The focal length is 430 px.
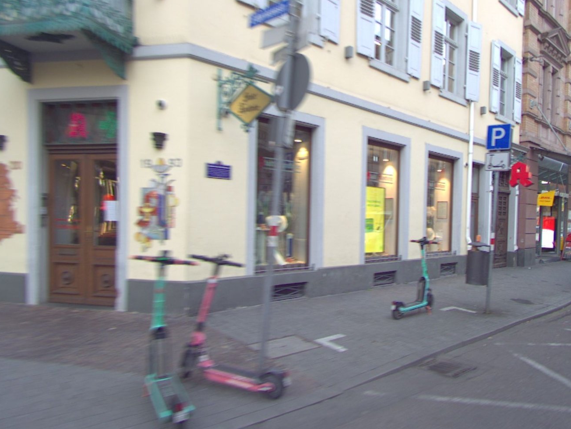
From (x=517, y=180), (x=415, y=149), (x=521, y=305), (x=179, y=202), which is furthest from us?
(x=517, y=180)

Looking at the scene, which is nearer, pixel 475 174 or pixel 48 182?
pixel 48 182

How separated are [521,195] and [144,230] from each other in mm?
12645

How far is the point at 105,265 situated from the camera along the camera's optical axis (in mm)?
6954

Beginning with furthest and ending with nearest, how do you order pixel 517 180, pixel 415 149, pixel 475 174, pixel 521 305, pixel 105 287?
pixel 475 174, pixel 517 180, pixel 415 149, pixel 521 305, pixel 105 287

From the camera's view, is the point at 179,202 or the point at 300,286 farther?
the point at 300,286

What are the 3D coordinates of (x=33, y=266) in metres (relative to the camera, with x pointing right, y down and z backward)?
(-3.91, 0.78, -7.06)

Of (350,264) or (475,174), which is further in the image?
(475,174)

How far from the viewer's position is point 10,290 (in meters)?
7.13

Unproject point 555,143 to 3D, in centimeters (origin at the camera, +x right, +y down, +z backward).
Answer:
(1003, -255, -1560)

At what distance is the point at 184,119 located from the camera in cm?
639

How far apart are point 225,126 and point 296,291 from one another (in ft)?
10.1

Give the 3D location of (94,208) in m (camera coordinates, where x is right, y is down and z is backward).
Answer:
(-2.98, -0.09, -7.05)

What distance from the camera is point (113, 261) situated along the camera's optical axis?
6.91 m

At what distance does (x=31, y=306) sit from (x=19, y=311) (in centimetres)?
28

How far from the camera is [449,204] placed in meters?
11.8

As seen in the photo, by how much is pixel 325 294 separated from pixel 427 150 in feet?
15.3

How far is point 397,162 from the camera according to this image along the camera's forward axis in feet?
33.0

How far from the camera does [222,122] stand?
674 centimetres

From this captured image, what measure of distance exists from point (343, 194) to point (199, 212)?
3170 mm

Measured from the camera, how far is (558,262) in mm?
14610

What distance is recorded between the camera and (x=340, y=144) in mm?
8428

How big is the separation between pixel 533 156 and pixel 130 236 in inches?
521
